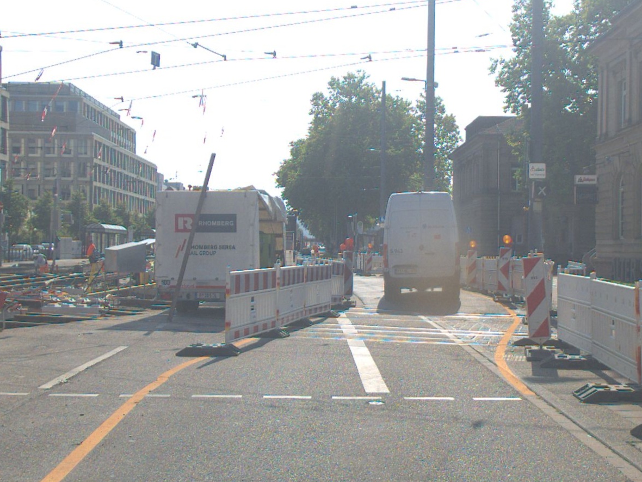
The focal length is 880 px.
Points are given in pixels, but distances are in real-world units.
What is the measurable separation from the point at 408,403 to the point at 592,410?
65.7 inches

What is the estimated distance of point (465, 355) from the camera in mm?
11595

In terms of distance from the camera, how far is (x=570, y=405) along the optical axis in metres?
8.18

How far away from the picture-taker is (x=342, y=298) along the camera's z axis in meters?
20.2

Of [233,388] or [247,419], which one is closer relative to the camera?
[247,419]

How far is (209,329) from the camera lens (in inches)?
595

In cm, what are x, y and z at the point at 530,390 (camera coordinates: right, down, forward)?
(219, 149, 916)

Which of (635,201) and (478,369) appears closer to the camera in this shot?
(478,369)

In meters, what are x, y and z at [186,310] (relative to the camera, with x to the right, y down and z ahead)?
(-2.88, 1.43, 18.97)

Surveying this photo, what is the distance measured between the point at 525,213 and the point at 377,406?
6189 centimetres

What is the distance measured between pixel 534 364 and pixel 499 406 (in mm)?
3231

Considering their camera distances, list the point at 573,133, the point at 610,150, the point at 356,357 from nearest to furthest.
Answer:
the point at 356,357
the point at 610,150
the point at 573,133

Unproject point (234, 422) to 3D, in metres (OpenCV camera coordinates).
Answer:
(-0.74, 1.47, 7.51)

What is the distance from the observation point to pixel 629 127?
3440cm

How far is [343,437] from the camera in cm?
692

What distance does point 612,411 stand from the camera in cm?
789

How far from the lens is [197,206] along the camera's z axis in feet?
55.8

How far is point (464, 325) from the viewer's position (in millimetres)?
15776

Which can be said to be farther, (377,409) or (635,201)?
(635,201)

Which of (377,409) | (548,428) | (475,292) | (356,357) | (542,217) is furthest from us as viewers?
(542,217)

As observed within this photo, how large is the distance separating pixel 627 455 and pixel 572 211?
64.1m

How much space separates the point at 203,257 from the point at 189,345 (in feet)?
14.6

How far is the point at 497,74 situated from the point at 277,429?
6046 cm
